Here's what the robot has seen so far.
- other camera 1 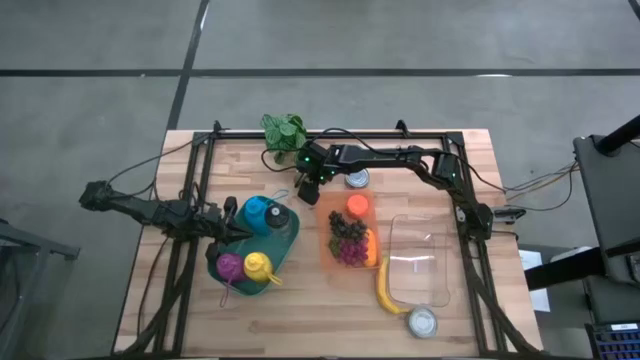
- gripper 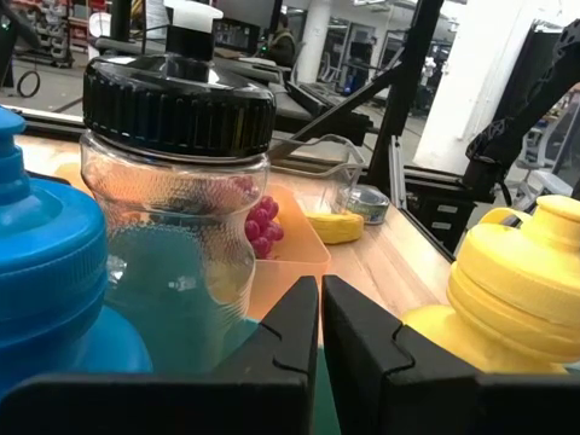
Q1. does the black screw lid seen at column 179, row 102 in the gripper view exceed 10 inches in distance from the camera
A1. no

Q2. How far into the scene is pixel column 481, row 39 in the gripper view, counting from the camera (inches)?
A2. Approximately 158.2 inches.

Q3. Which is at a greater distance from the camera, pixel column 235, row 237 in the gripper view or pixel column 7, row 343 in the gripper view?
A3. Pixel column 235, row 237 in the gripper view sits farther back.

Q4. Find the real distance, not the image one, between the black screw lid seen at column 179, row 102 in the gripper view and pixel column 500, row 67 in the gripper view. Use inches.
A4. approx 191.0 inches

